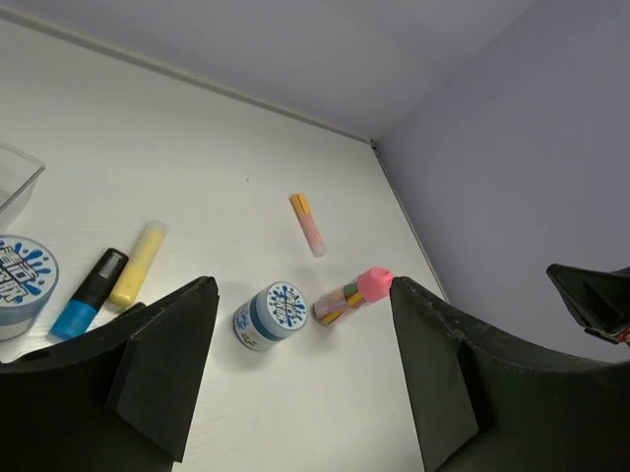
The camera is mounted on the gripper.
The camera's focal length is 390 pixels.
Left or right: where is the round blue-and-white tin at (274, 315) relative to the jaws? left
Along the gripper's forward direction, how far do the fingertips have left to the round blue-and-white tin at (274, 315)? 12.6 cm
